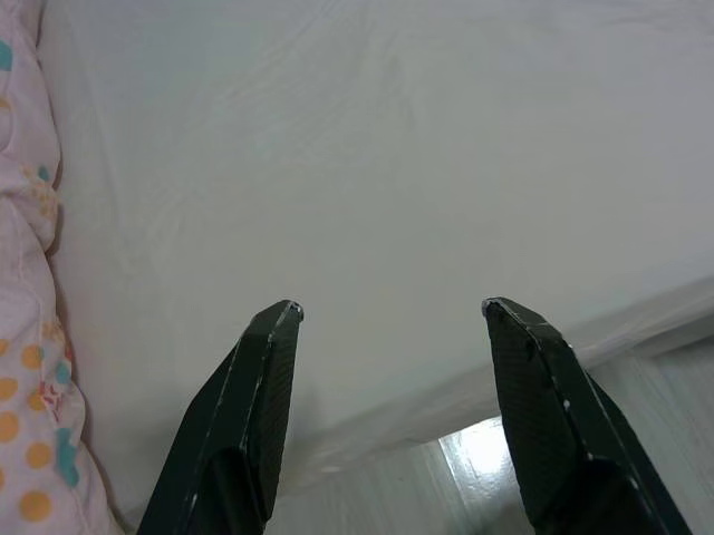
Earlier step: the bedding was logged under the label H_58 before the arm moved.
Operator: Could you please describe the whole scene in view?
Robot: A large, plain, pale surface that looks like a bed or mattress fills most of the view, with nothing lying on its middle. Along the left side is a pale pink fabric with orange dots and teal patches, and a shiny greyish floor shows at the bottom right. Two dark gripper fingers reach in from the bottom edge.
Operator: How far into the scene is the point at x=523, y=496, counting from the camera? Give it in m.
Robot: 0.09
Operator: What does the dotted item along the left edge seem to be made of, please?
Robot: Soft fabric
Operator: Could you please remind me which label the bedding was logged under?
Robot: H_58
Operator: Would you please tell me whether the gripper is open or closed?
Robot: The gripper is open.
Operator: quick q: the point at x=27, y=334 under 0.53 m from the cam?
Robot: yep
